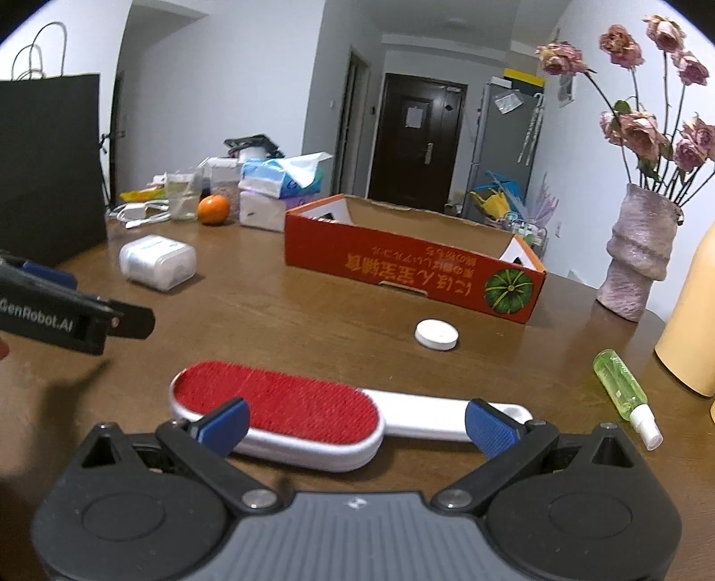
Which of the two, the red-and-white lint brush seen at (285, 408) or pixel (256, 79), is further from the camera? I think pixel (256, 79).
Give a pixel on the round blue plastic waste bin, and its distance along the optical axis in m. I can't see the round blue plastic waste bin here.
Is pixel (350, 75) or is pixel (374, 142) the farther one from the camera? The more distant is pixel (374, 142).
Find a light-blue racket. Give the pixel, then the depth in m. I don't see the light-blue racket anywhere in the frame.
